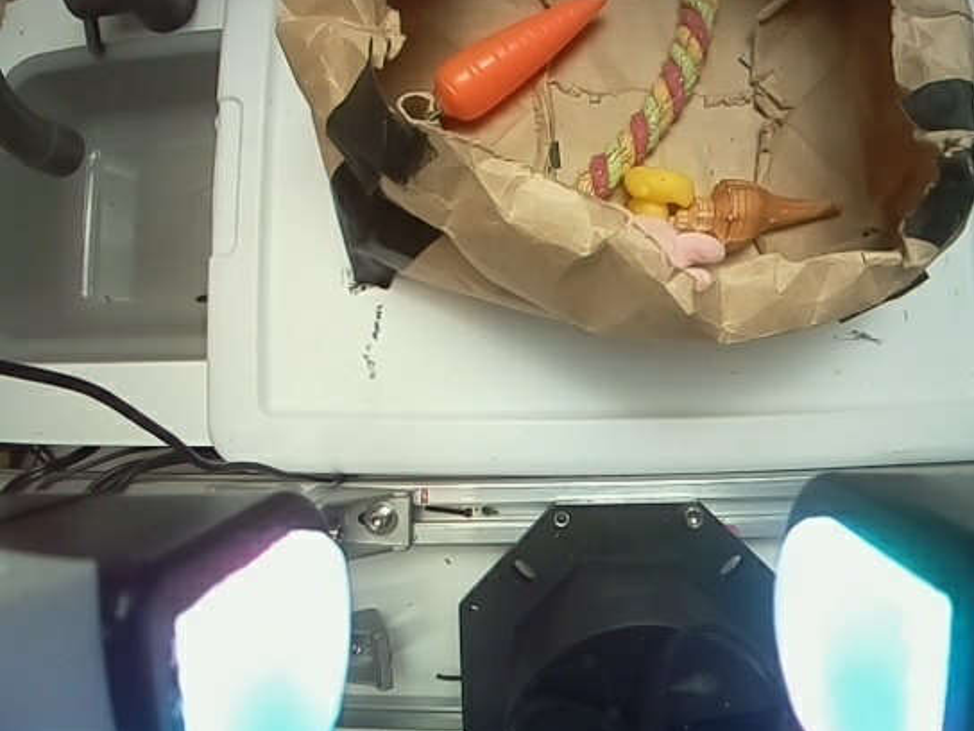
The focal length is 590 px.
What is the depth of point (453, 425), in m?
0.29
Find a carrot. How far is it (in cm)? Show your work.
Location: (491, 68)
Edge pixels: (506, 26), (537, 70)
Size in pixels = √((537 − 506)² + (70 − 26)²) = 54 px
True size ≈ 2.5 cm
Distance from the camera = focal length × true size / size in pixels = 590 × 2.5 / 54 = 27.3 cm
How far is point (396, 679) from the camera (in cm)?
28.5
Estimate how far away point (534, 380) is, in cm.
29.3
